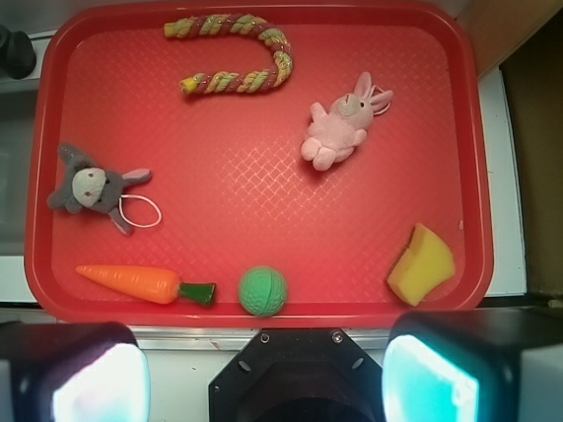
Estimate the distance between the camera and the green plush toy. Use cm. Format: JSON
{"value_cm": null}
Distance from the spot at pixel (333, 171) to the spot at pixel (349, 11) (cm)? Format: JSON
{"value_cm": 15.3}
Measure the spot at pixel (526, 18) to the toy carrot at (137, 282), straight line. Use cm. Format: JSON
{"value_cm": 36.6}
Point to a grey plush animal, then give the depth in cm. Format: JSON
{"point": [92, 189], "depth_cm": 25.7}
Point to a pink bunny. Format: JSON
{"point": [341, 130]}
